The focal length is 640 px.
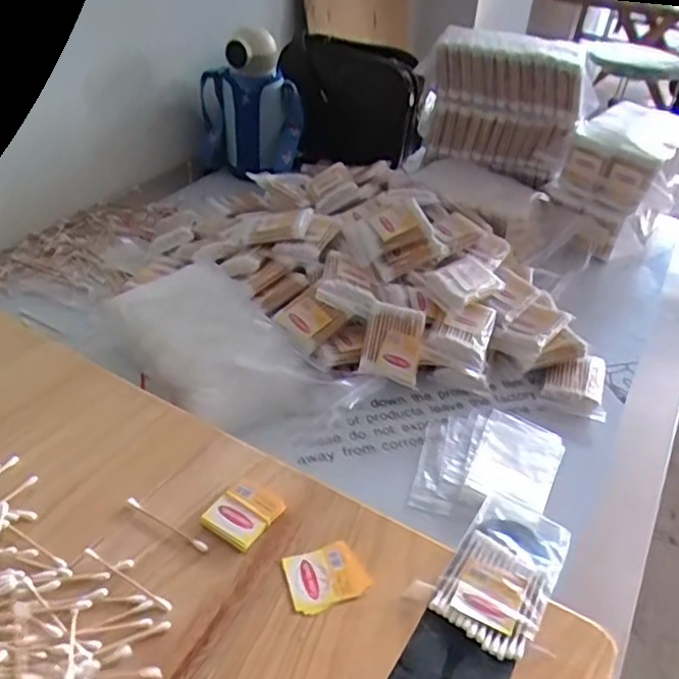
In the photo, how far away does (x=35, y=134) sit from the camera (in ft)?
3.004

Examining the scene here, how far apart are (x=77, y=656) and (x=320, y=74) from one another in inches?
36.97

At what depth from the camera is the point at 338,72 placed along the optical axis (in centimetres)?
104.0

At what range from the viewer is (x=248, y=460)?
0.498 metres

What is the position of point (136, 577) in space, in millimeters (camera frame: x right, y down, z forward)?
(-131, 153, 410)

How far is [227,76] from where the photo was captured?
0.932 meters

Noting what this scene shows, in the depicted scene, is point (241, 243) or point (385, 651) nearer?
point (385, 651)

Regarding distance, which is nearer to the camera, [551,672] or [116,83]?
[551,672]

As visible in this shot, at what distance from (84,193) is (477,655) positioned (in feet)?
2.788

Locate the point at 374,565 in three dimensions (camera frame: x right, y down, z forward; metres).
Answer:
(0.024, 0.154, 0.433)

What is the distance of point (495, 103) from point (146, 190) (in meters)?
0.537

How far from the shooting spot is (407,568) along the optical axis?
43.5 cm

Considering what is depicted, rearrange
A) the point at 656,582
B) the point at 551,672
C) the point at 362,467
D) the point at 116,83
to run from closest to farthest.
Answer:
the point at 551,672 < the point at 362,467 < the point at 116,83 < the point at 656,582

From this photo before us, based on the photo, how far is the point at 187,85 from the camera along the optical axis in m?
0.990

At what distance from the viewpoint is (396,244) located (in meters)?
0.697

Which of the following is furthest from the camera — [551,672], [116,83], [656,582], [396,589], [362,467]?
[656,582]

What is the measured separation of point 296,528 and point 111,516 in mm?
130

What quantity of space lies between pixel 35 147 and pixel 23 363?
482 mm

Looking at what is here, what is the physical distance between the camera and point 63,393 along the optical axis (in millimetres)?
558

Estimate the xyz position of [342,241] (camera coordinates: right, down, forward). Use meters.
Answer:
(0.003, -0.112, 0.725)

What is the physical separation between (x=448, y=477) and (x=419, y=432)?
0.202ft

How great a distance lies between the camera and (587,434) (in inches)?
24.25

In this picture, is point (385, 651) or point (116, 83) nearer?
point (385, 651)
